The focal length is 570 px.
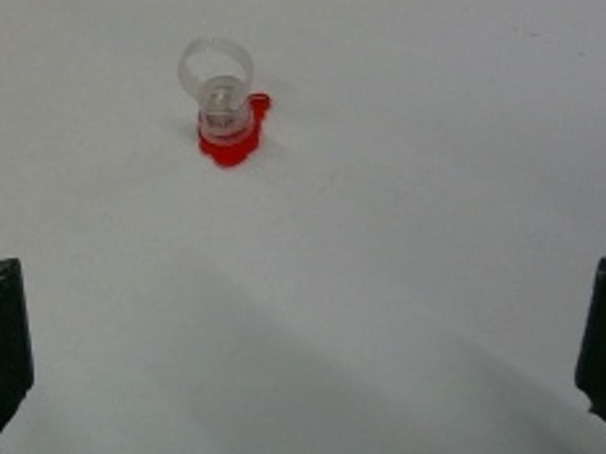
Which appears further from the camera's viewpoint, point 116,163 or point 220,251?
point 116,163

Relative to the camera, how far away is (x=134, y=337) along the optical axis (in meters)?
0.13

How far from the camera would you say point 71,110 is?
181mm

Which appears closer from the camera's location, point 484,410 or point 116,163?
point 484,410

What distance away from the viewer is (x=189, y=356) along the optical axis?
130 mm

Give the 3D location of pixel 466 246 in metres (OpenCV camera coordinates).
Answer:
(0.039, 0.005, 0.141)

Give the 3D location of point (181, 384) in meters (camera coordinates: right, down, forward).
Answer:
(-0.028, 0.036, 0.126)

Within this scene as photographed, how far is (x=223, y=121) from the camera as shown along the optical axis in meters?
0.16

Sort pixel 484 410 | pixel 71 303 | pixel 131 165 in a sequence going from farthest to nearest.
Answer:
pixel 131 165 > pixel 71 303 > pixel 484 410

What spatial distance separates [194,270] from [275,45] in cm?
8.7

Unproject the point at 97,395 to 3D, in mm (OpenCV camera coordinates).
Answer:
(-47, 39, 126)

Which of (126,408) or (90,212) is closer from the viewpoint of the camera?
(126,408)

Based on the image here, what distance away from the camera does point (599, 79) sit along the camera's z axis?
0.552ft

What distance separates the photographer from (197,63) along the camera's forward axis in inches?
7.45

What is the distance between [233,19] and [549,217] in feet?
0.41

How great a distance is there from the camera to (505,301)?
13.2cm

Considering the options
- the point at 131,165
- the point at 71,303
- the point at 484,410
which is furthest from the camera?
the point at 131,165

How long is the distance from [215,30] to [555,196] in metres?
0.12

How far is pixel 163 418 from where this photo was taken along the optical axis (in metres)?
0.12

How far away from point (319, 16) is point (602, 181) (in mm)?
103

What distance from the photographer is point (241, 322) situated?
134mm

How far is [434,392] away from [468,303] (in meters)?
0.02

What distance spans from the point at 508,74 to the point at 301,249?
8.4 centimetres
